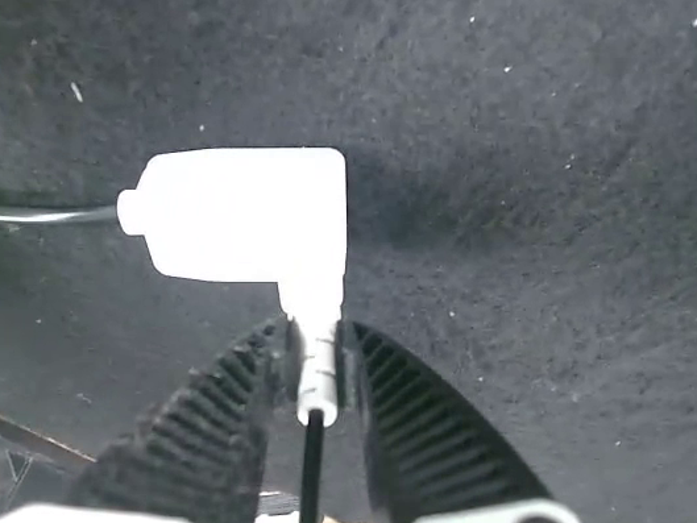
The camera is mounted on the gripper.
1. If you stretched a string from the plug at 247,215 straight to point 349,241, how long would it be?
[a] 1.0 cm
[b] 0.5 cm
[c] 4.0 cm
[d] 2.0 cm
c
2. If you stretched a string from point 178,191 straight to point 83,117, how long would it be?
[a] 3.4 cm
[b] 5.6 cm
a
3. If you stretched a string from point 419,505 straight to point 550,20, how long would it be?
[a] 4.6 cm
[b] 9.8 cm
b
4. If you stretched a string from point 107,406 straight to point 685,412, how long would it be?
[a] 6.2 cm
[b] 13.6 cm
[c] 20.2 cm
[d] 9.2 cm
c
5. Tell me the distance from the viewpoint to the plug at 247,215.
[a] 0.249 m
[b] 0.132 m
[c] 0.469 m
b
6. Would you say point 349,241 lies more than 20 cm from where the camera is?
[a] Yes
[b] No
b
